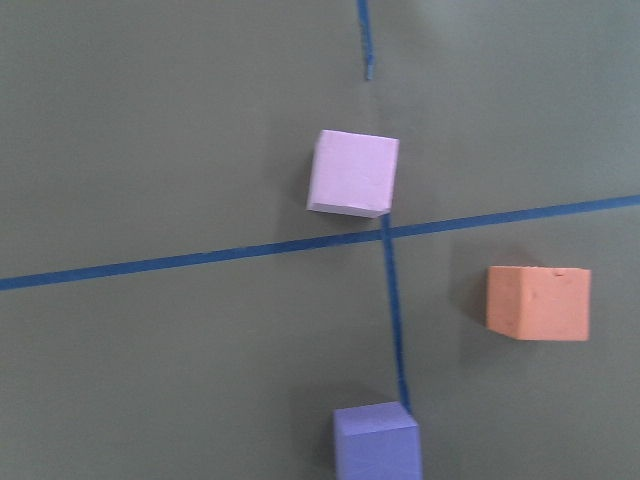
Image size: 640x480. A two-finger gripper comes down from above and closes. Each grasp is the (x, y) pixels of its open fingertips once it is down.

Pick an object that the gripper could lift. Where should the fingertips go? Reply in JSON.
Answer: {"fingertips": [[299, 170], [397, 183]]}

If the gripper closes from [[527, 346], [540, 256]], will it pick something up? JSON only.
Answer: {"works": true}

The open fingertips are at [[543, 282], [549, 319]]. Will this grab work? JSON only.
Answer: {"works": false, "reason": "too_narrow"}

